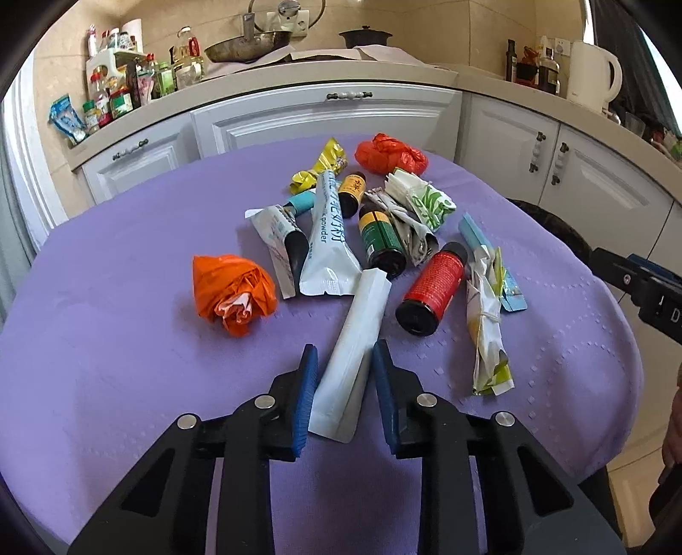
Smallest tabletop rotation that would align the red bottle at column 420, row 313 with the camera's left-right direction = 51 degrees
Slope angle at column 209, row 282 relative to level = 44 degrees
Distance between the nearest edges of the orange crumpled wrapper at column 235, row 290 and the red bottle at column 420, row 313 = 6 cm
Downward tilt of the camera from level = 44 degrees
